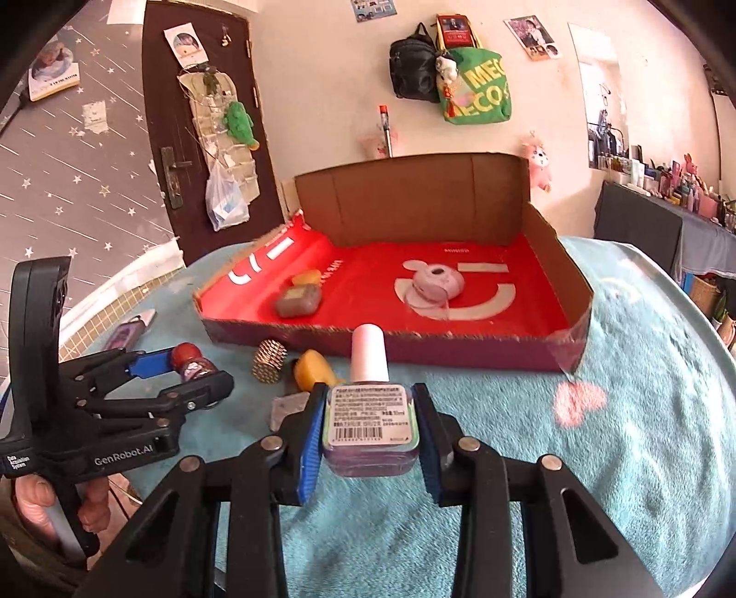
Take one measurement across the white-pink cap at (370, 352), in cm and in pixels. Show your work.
Physical size ≈ 1.6 cm
Endpoints: (351, 353), (385, 352)
Size in pixels = √((385 - 351)² + (353 - 352)²) = 34 px
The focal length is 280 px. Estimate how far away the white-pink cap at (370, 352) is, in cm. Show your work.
Distance from the camera = focal length · physical size / size in pixels = 280 · 1.6 / 34 = 13.2 cm
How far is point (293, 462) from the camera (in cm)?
7.1
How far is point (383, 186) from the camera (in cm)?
38.2
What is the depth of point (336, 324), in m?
0.276
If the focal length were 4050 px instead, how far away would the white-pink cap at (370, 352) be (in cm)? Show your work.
Distance from the camera = focal length · physical size / size in pixels = 4050 · 1.6 / 34 = 190.6 cm
